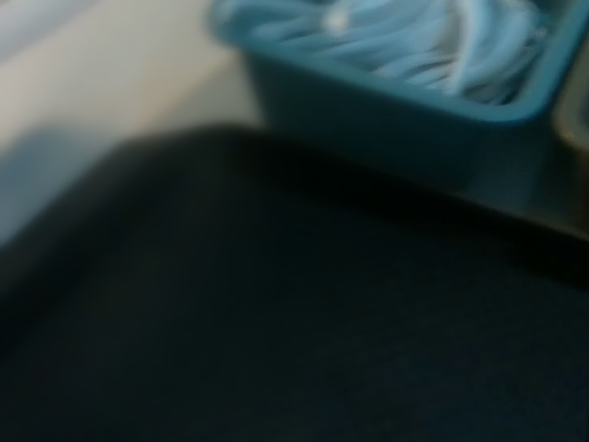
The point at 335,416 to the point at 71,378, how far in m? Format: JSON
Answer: {"estimate_m": 0.142}
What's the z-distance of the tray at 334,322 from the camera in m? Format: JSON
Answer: {"estimate_m": 0.423}
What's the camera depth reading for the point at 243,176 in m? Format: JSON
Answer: {"estimate_m": 0.508}
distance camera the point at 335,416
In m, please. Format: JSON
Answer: {"estimate_m": 0.381}
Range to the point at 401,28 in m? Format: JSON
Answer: {"estimate_m": 0.531}
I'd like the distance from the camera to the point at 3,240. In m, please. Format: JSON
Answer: {"estimate_m": 0.472}
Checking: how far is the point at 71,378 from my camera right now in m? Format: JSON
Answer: {"estimate_m": 0.405}
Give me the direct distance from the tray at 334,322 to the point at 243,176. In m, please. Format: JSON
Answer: {"estimate_m": 0.137}
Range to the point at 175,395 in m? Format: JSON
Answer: {"estimate_m": 0.395}
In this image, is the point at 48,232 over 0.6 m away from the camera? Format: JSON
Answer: {"estimate": false}
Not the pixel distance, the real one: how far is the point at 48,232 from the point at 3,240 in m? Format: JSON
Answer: {"estimate_m": 0.045}
